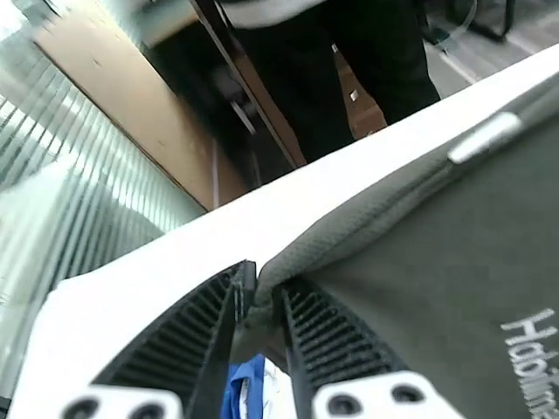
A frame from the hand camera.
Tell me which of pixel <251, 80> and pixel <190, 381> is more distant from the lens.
pixel <251, 80>

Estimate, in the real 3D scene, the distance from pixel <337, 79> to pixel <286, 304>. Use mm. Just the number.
1047

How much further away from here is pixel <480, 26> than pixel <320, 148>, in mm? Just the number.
528

